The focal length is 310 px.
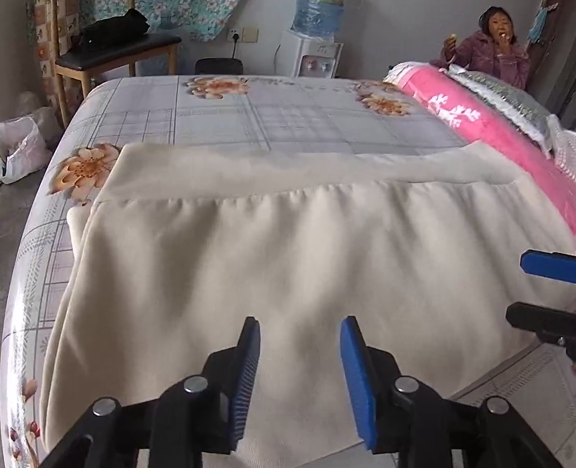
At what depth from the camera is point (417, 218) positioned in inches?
7.96

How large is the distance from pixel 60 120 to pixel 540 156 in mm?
1709

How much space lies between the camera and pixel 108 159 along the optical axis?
0.26 metres

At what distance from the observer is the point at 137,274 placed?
0.16m

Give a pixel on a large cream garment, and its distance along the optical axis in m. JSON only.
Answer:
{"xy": [295, 258], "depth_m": 0.179}

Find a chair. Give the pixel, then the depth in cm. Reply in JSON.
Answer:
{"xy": [106, 55], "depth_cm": 72.2}

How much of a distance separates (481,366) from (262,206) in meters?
0.18

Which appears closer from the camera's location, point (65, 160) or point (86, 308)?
point (86, 308)

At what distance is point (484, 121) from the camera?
463 mm

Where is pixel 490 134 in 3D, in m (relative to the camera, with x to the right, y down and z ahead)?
(0.363, -0.187, 0.446)

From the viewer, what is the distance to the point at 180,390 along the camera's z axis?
70 mm

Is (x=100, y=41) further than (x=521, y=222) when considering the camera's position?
Yes

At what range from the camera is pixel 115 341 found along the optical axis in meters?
0.13

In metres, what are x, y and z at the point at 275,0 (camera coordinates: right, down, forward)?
(-0.080, -1.283, 1.320)

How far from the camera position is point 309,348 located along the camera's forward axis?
14.6cm

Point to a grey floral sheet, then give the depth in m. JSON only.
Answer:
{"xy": [245, 113], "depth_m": 0.367}

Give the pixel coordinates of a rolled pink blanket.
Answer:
[495,142]

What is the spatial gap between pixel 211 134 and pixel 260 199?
15.9 centimetres

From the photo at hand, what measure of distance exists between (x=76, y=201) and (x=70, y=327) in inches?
5.57

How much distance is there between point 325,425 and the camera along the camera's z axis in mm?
129

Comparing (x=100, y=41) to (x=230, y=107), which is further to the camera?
(x=100, y=41)

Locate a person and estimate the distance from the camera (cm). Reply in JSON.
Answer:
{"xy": [498, 43], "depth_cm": 114.0}
